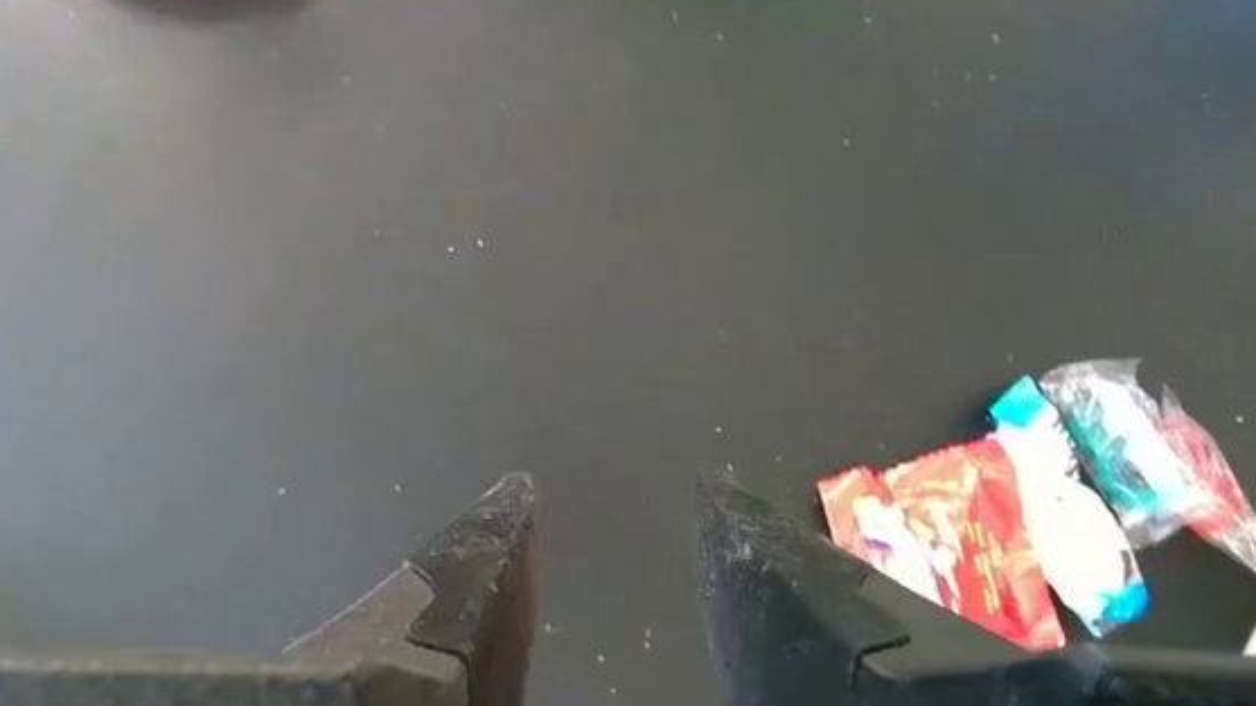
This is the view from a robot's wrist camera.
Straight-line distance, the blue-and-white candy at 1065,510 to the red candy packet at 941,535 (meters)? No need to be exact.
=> approx 0.05 meters
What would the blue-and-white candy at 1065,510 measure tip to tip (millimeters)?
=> close to 87 millimeters
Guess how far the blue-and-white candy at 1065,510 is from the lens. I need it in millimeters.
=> Depth: 265 millimeters.
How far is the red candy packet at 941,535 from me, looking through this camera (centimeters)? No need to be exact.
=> Roughly 27 centimeters from the viewpoint.
